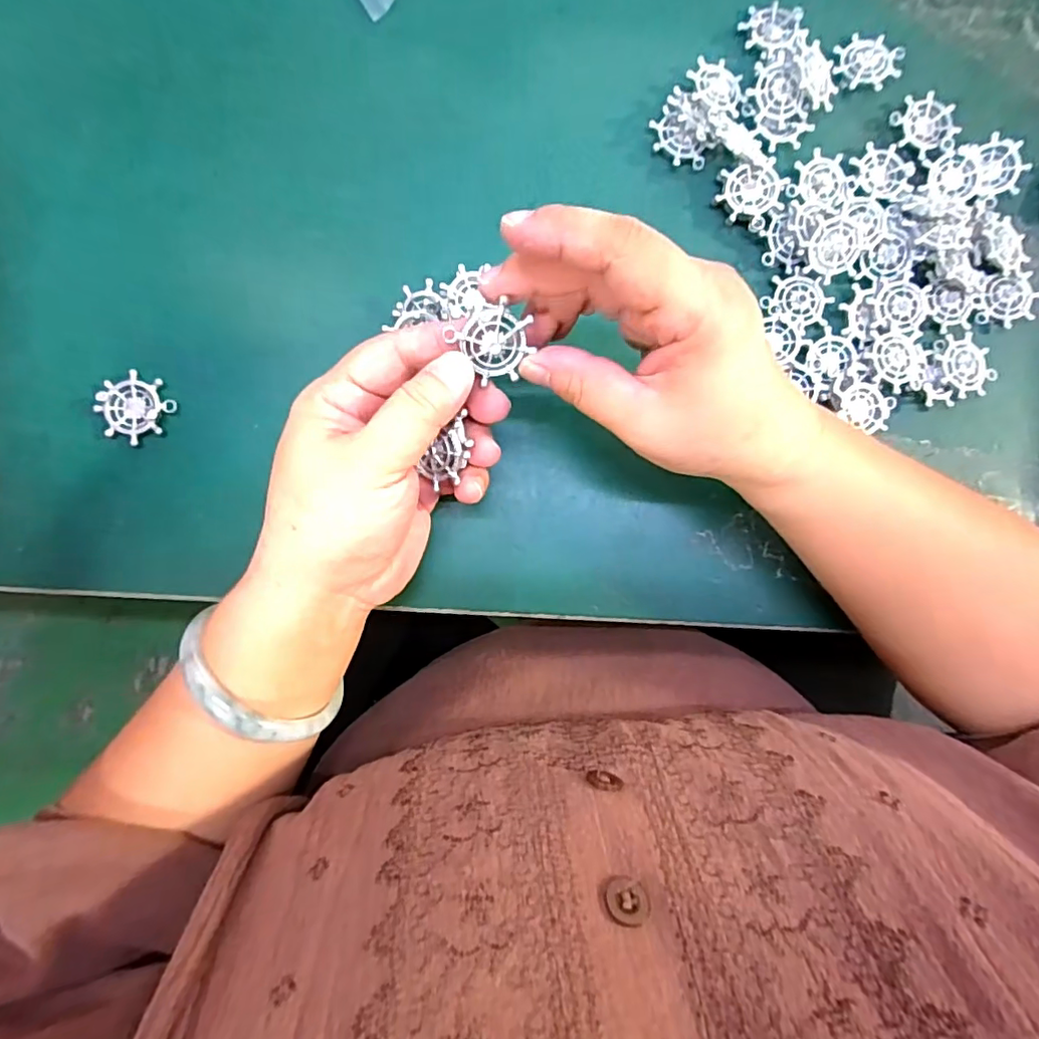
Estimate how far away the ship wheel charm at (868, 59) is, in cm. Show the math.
Endpoints: (833, 51), (904, 51)
Actual size ≈ 3.7 cm
Size in the image = 904 - 833 = 71 px
Focal length ≈ 560 px
Depth = focal length * actual size / size in the image = 560 * 3.7 / 71 = 29.2 cm
